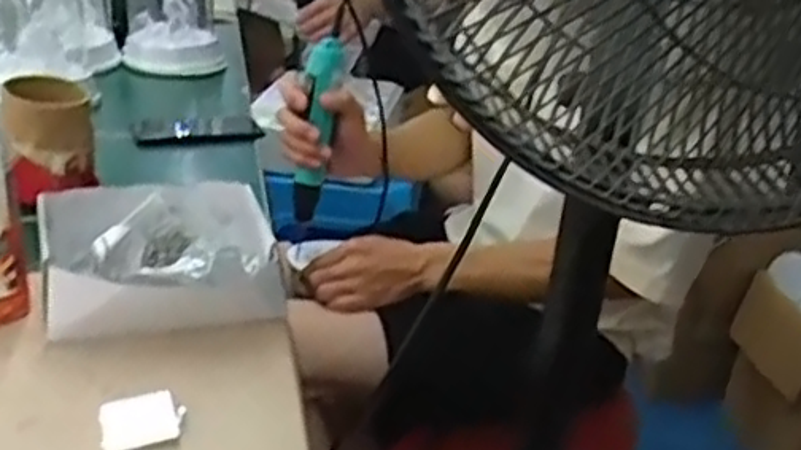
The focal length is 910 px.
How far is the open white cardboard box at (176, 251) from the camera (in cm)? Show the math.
Opposite edges: (41, 261), (274, 240)
Physical span: about 20.9 cm
Apparent span = sqrt((274 - 41)^2 + (261 - 240)^2) = 234 px
Distance = focal length * physical span / apparent span = 910 * 20.9 / 234 = 81.3 cm
